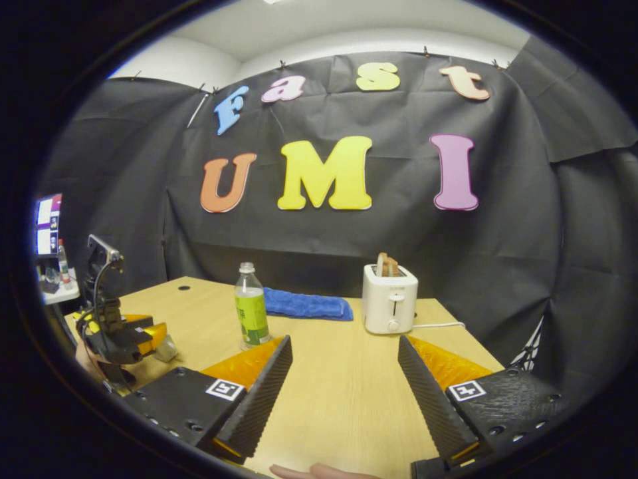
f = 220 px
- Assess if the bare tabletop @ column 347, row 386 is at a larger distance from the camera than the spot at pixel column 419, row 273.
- No
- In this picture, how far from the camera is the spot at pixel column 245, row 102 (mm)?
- 962 mm, roughly.
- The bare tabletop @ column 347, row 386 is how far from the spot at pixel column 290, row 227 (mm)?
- Close to 638 mm.
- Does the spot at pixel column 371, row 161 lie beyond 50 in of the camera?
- No
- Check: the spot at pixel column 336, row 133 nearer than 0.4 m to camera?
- No
